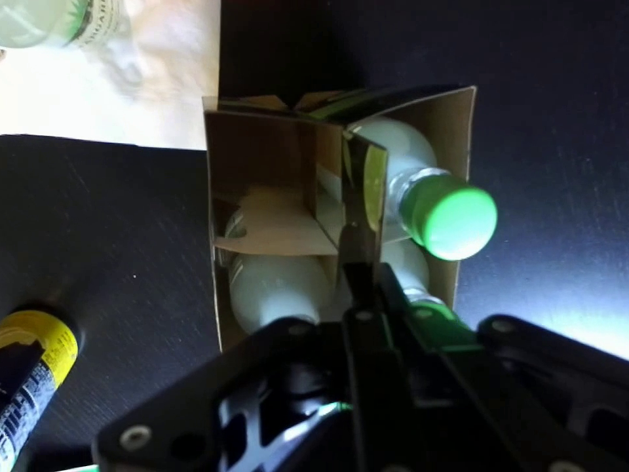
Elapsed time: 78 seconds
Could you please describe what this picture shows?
A dark gripper reaches over an open cardboard carrier holding pale bottles on a dark surface, with a white sheet and a yellow-topped container nearby.
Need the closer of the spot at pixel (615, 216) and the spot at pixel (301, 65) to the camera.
The spot at pixel (301, 65)
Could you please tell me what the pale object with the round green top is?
A bottle with a green cap.
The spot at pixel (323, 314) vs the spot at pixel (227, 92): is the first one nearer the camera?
Yes
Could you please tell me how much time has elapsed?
78 seconds have elapsed.
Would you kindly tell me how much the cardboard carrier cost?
I can't tell from the photo.
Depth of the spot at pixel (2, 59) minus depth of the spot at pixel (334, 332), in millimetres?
136 mm
